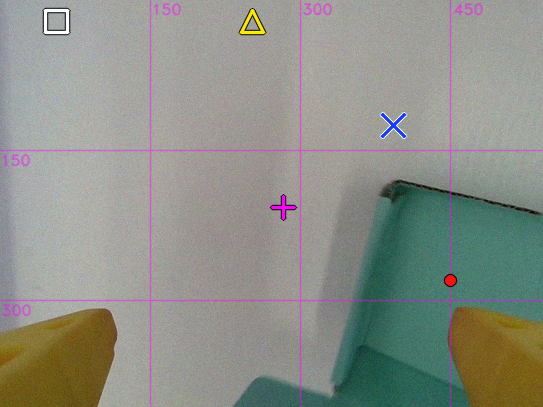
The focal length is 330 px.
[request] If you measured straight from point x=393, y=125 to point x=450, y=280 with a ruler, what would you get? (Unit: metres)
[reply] 0.088 m
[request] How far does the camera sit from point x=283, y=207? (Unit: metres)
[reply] 0.219 m
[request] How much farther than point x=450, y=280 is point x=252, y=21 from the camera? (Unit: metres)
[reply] 0.040 m
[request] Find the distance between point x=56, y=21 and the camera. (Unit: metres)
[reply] 0.315 m
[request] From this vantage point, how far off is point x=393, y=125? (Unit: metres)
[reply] 0.181 m
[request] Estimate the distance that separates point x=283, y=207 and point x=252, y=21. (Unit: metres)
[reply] 0.123 m
